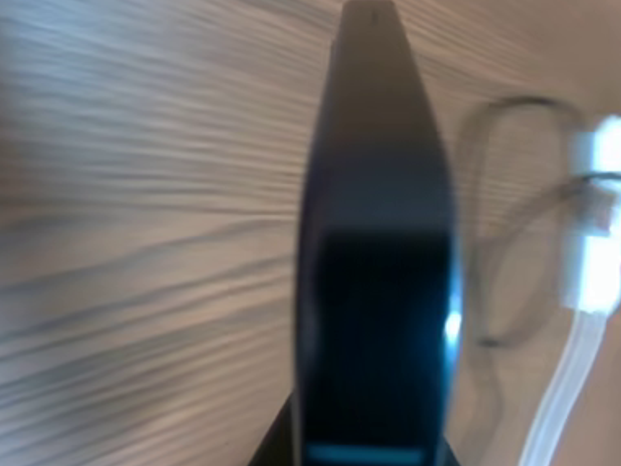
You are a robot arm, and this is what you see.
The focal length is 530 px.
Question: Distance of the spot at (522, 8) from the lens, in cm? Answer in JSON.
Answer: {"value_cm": 33.2}

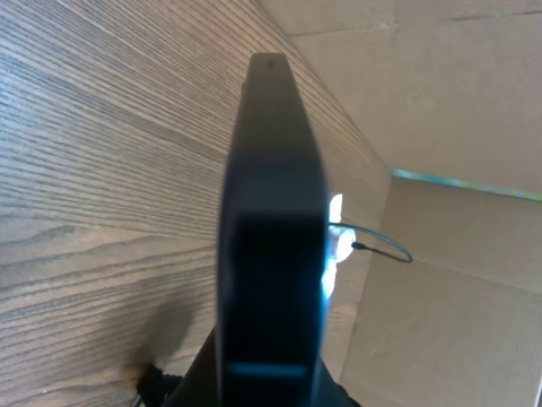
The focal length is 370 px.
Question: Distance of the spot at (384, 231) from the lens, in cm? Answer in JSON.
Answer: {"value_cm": 106.7}

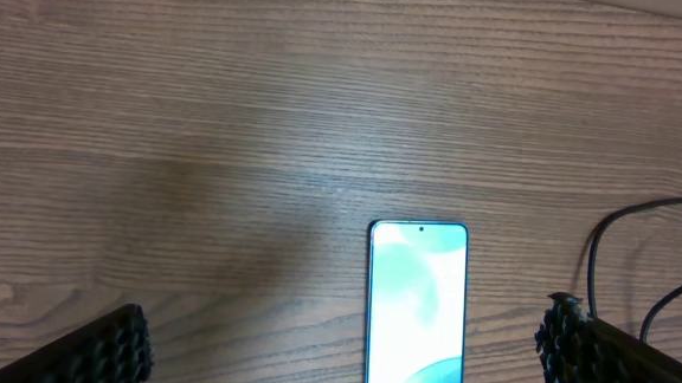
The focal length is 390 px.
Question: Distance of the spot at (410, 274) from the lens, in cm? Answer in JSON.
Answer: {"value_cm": 28.0}

